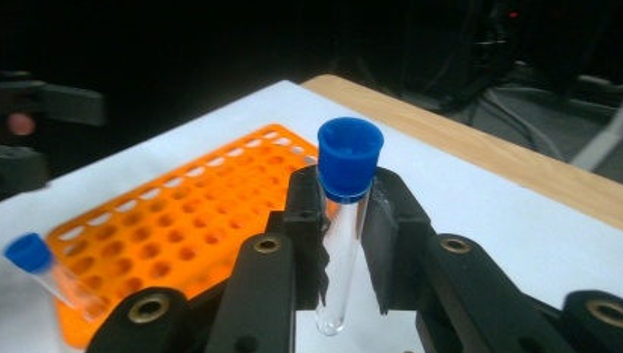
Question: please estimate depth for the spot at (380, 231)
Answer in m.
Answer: around 0.081 metres

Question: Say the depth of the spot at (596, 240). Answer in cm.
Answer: around 28.1 centimetres

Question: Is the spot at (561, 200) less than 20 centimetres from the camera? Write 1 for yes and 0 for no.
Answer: 0

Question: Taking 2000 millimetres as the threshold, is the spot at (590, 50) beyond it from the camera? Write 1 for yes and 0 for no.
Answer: 0

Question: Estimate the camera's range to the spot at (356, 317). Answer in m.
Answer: around 0.247 metres

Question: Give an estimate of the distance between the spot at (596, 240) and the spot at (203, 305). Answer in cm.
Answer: around 34.4 centimetres

